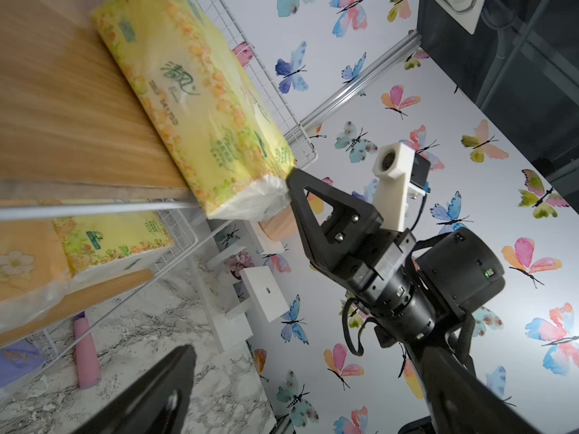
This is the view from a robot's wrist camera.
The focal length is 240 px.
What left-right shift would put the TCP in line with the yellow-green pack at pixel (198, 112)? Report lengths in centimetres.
left: 5.8 cm

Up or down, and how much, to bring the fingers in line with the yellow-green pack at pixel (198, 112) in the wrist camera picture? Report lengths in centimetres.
up: 7.8 cm

